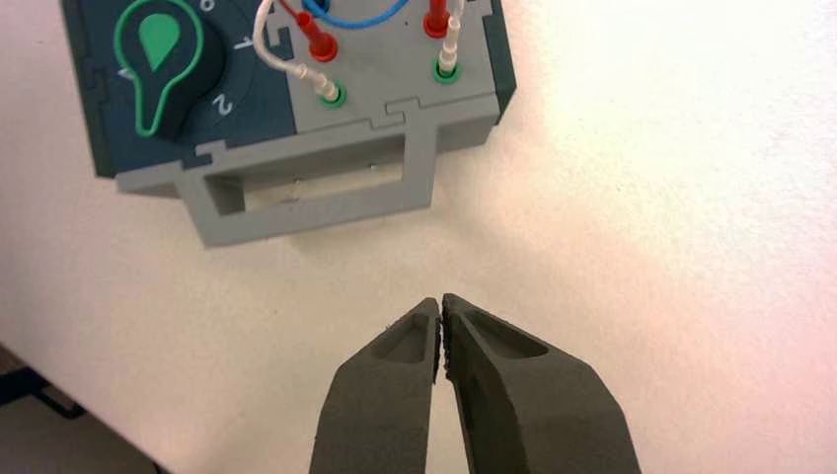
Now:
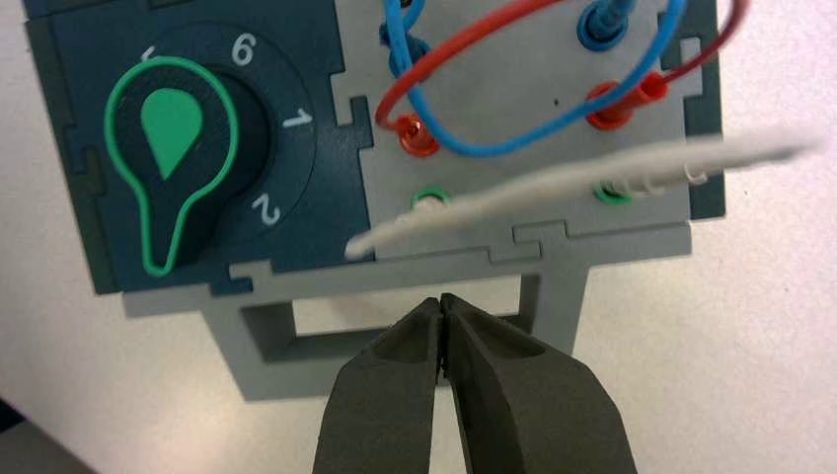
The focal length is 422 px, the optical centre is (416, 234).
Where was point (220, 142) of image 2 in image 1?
[191, 45]
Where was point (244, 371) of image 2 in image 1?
[205, 224]
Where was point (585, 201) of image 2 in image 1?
[429, 83]
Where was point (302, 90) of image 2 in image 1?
[246, 24]
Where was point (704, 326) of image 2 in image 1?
[566, 221]
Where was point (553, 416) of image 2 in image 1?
on the gripper
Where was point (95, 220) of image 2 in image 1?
[99, 121]
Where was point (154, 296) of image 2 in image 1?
[140, 173]
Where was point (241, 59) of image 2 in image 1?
[206, 7]
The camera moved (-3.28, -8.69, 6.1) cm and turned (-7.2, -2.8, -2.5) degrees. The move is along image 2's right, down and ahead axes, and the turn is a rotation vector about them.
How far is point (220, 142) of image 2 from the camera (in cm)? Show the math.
Same point in image 1: (191, 45)
Lens distortion: small
With the camera's turn undone = (191, 45) rotated by (7.2, 2.8, 2.5) degrees = (212, -27)
Shift in y = -27 − 142 = -169 px
Pixels from centre = -27 − 234 = -261 px
Depth = (focal length × move down − pixels from centre × move ahead) ÷ shift = (422 × (-8.69) − (-261) × 6.1) ÷ (-169) = (-3667.18 − (-1592.1)) ÷ (-169) = -2075.08 ÷ (-169) = 12.3 cm
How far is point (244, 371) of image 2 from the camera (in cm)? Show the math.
Same point in image 1: (205, 224)
Lens distortion: small
With the camera's turn undone = (205, 224) rotated by (7.2, 2.8, 2.5) degrees = (230, 163)
Shift in y = 163 − 371 = -208 px
Pixels from centre = 163 − 234 = -71 px
Depth = (focal length × move down − pixels from centre × move ahead) ÷ shift = (422 × (-8.69) − (-71) × 6.1) ÷ (-208) = (-3667.18 − (-433.1)) ÷ (-208) = -3234.08 ÷ (-208) = 15.5 cm
